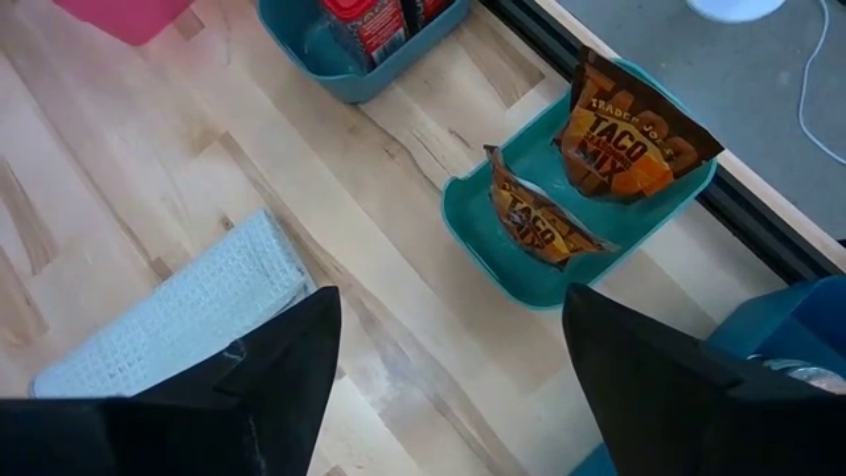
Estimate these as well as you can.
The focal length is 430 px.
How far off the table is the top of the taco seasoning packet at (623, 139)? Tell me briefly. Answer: It reaches 12 cm.
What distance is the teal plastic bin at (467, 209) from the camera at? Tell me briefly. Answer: Depth: 32 cm.
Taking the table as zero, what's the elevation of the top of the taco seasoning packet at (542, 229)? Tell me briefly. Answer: Its top is 11 cm up.
